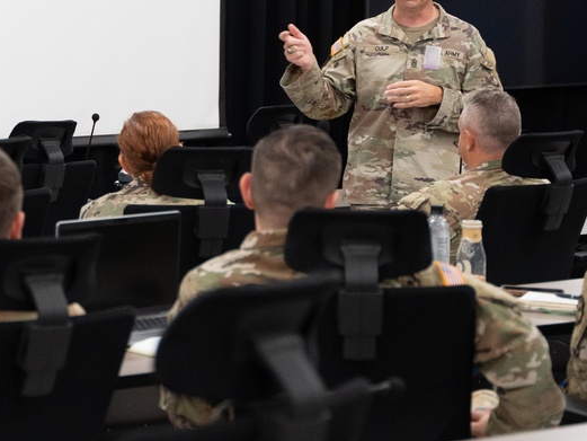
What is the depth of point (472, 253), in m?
4.414
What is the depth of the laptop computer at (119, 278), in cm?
367.6
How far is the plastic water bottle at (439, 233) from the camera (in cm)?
420.3
